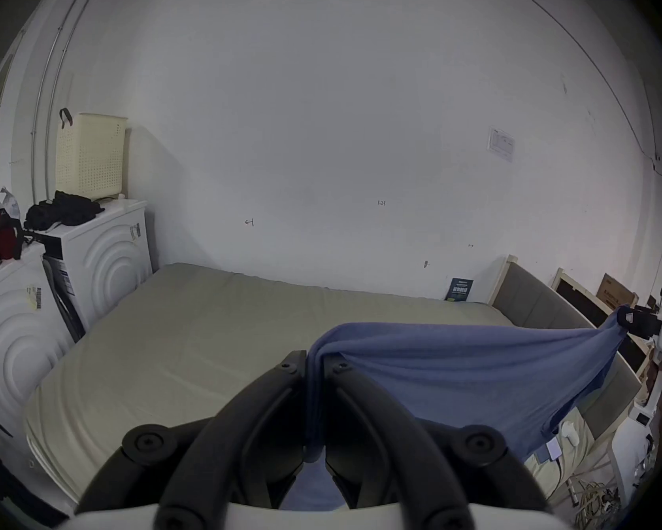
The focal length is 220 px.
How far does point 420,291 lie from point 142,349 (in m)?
1.390

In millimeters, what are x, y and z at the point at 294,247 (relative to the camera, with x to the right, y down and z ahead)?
(-192, -94, 1160)

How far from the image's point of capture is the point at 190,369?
54.0 centimetres

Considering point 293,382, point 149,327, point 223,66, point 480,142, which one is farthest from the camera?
point 480,142

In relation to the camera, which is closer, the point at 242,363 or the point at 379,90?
the point at 242,363

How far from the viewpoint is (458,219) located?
112.3 centimetres

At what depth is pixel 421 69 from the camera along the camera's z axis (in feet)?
2.577

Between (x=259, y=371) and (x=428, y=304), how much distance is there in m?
0.961

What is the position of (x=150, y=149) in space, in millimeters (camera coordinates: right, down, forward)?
(-1023, -657, 884)

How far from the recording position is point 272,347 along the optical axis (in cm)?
71.8

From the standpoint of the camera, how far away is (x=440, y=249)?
1.193 metres

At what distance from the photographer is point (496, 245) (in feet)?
3.921

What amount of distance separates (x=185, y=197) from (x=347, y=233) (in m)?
0.912

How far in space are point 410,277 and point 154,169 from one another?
1.617m

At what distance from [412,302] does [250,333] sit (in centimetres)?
85.8

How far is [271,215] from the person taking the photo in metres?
1.089

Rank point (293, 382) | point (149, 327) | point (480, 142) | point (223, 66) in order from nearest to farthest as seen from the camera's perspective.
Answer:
1. point (293, 382)
2. point (149, 327)
3. point (223, 66)
4. point (480, 142)

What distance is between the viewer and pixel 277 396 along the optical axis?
0.071 m

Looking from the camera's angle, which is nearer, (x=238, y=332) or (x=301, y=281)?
(x=238, y=332)

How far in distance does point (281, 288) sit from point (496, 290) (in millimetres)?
1371

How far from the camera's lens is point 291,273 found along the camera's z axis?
3.990 feet

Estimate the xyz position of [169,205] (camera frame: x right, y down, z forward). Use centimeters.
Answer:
(-92.1, -33.8, 103.2)

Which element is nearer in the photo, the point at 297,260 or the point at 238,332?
the point at 238,332
